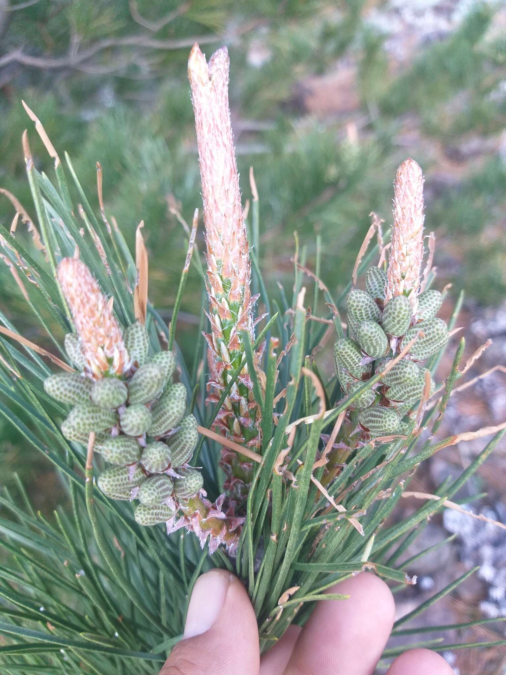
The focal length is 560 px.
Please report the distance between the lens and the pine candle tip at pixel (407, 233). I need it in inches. The pine candle tip at pixel (407, 233) sits about 4.5 in away.
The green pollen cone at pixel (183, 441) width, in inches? 0.2 in, roughly.
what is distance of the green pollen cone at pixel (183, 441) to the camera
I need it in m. 0.114 m, roughly.
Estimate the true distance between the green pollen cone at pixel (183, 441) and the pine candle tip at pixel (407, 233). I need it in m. My estimate is 0.062 m.
